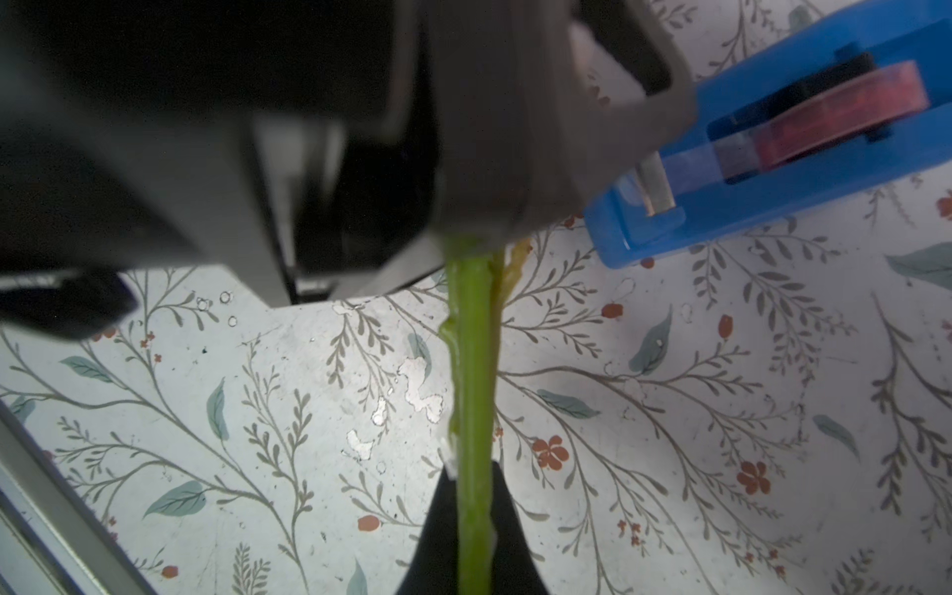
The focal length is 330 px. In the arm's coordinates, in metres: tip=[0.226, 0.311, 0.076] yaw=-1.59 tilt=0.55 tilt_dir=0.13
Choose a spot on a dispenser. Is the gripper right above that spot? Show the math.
Dispenser: pixel (773, 205)
Where the gripper would land: (485, 418)
Gap right in the image ≈ 0.100 m
Gap up in the image ≈ 0.080 m
Image right, in the arm's axes = (cos(yaw), sin(yaw)) = (cos(-1.59), sin(-1.59)) = (-0.019, -1.000)
Image up, in the arm's axes = (-sin(yaw), cos(yaw)) = (1.000, -0.019)
Move = gap right * image right + gap up * image up = 0.100 * (-0.019, -1.000) + 0.080 * (1.000, -0.019) = (0.078, -0.102) m
Goal = tip + move = (0.226, 0.311) + (0.078, -0.102) = (0.304, 0.209) m
Distance to move = sqrt(0.078^2 + (-0.102)^2) = 0.128 m
Lined up (within 0.02 m)? 0.128 >= 0.02, so no
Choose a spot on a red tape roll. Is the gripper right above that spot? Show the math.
Red tape roll: pixel (845, 110)
Where the gripper would land: (485, 418)
Gap right in the image ≈ 0.109 m
Gap up in the image ≈ 0.101 m
Image right, in the arm's axes = (cos(yaw), sin(yaw)) = (cos(-1.59), sin(-1.59)) = (-0.019, -1.000)
Image up, in the arm's axes = (-sin(yaw), cos(yaw)) = (1.000, -0.019)
Move = gap right * image right + gap up * image up = 0.109 * (-0.019, -1.000) + 0.101 * (1.000, -0.019) = (0.099, -0.111) m
Goal = tip + move = (0.226, 0.311) + (0.099, -0.111) = (0.325, 0.200) m
Distance to move = sqrt(0.099^2 + (-0.111)^2) = 0.149 m
Lined up (within 0.02 m)? 0.149 >= 0.02, so no
